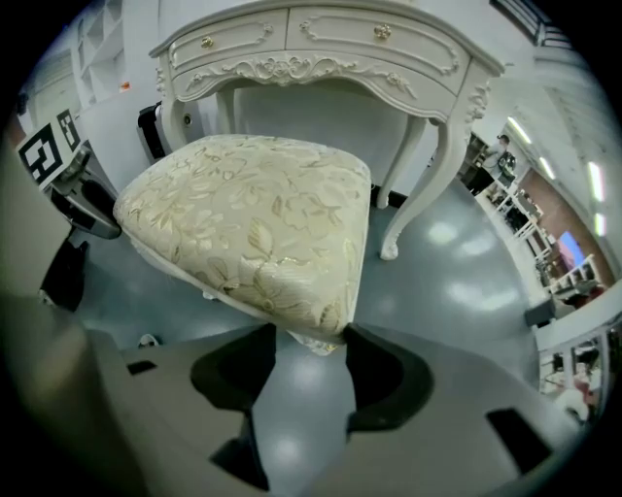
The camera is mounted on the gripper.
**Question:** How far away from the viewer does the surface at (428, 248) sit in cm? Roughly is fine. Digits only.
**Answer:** 68

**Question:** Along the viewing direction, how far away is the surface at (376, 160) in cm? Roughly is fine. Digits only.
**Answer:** 68

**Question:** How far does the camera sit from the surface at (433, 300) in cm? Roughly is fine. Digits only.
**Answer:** 52

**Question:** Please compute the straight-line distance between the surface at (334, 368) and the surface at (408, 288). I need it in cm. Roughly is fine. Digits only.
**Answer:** 43

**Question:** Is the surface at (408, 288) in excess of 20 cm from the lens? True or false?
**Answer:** true

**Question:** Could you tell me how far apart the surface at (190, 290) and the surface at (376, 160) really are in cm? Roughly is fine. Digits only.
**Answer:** 103

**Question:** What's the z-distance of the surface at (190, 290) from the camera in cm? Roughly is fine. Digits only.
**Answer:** 43

